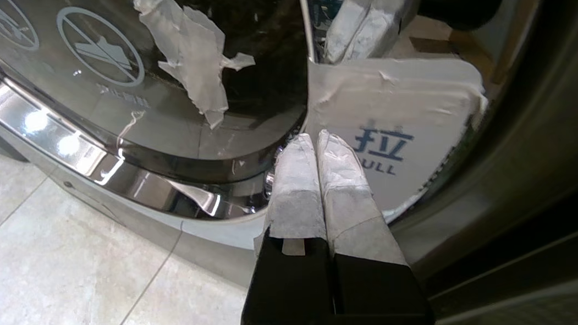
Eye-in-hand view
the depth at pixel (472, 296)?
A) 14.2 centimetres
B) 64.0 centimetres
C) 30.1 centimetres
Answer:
C
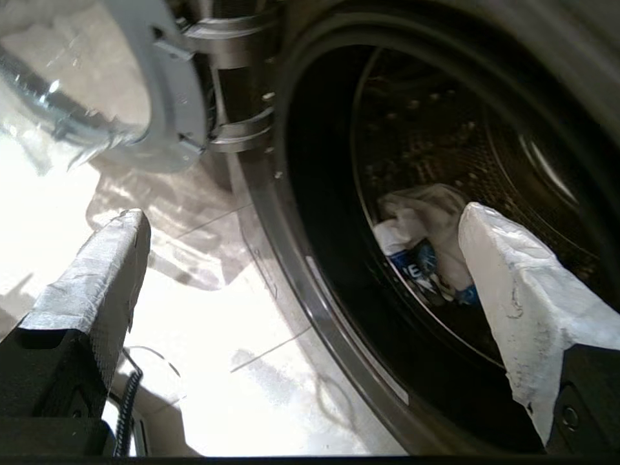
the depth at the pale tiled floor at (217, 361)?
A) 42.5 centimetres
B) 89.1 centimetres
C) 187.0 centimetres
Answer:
B
